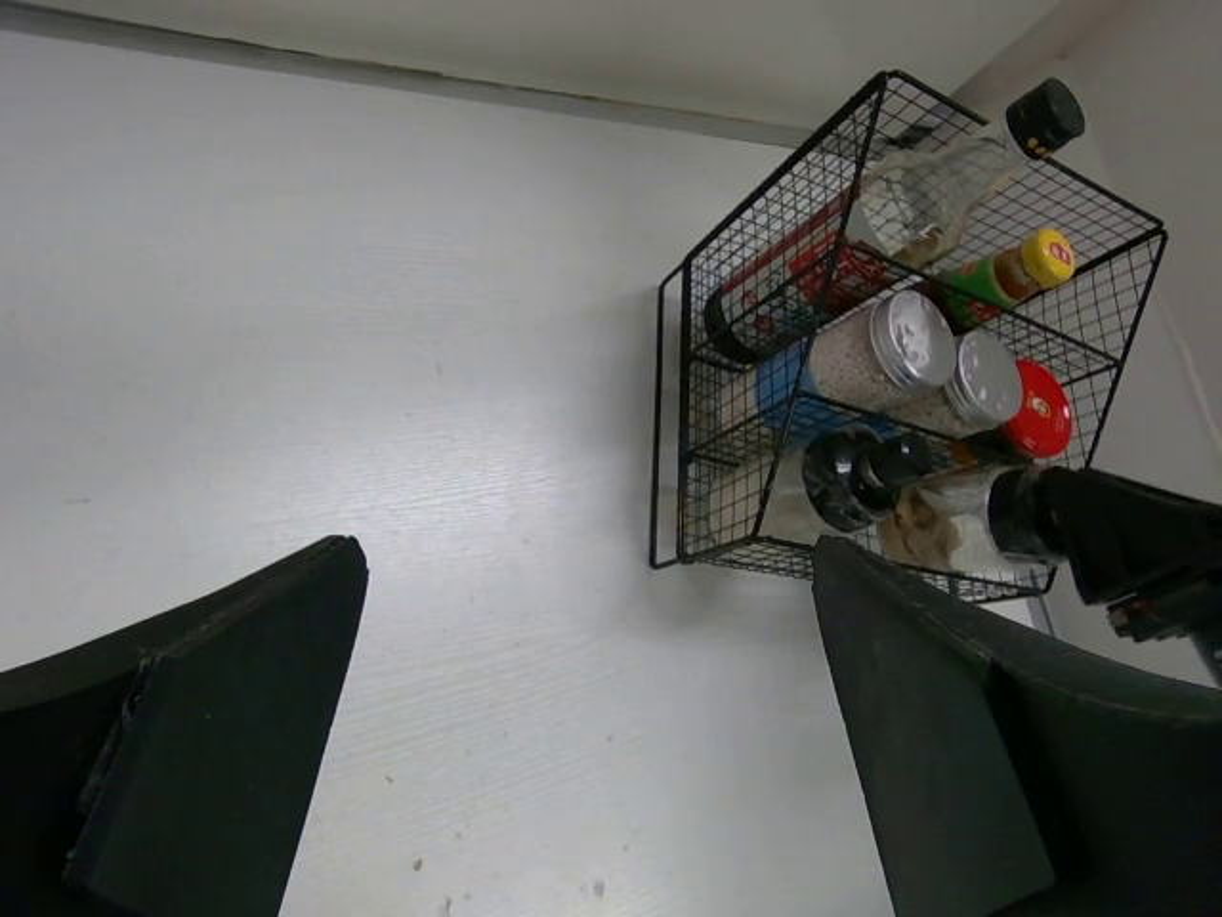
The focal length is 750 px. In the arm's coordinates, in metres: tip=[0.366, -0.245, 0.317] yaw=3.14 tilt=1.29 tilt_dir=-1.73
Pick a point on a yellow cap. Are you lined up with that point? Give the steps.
Yellow cap: at (1051, 262)
Going straight down, the gripper lands at: (349, 675)
Error right in the image ≈ 0.317 m
Error up in the image ≈ 0.215 m
Image right, in the arm's axes = (cos(yaw), sin(yaw)) = (cos(3.14), sin(3.14)) = (-1.000, 0.002)
Image up, in the arm's axes = (-sin(yaw), cos(yaw)) = (-0.002, -1.000)
Move = error right · image right + error up · image up = 0.317 · (-1.000, 0.002) + 0.215 · (-0.002, -1.000) = (-0.317, -0.214) m
Goal = tip + move = (0.366, -0.245) + (-0.317, -0.214) = (0.049, -0.459) m
Length of the move = √((-0.317)² + (-0.214)²) = 0.382 m
Lined up (within 0.02 m)? 0.382 ≥ 0.02, so no
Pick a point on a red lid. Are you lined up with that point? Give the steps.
Red lid: at (1041, 428)
Going straight down, the gripper lands at: (349, 675)
Error right in the image ≈ 0.360 m
Error up in the image ≈ 0.142 m
Image right, in the arm's axes = (cos(yaw), sin(yaw)) = (cos(3.14), sin(3.14)) = (-1.000, 0.002)
Image up, in the arm's axes = (-sin(yaw), cos(yaw)) = (-0.002, -1.000)
Move = error right · image right + error up · image up = 0.360 · (-1.000, 0.002) + 0.142 · (-0.002, -1.000) = (-0.360, -0.141) m
Goal = tip + move = (0.366, -0.245) + (-0.360, -0.141) = (0.006, -0.386) m
Length of the move = √((-0.360)² + (-0.141)²) = 0.387 m
Lined up (within 0.02 m)? 0.387 ≥ 0.02, so no
